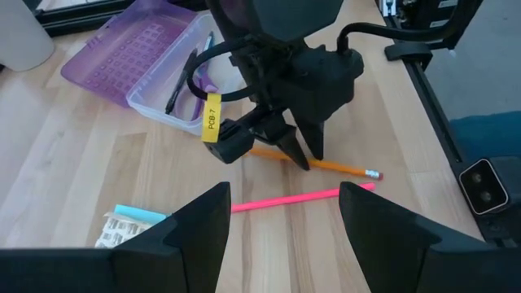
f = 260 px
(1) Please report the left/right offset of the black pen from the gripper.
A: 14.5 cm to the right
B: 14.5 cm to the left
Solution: B
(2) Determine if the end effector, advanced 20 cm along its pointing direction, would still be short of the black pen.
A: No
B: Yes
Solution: B
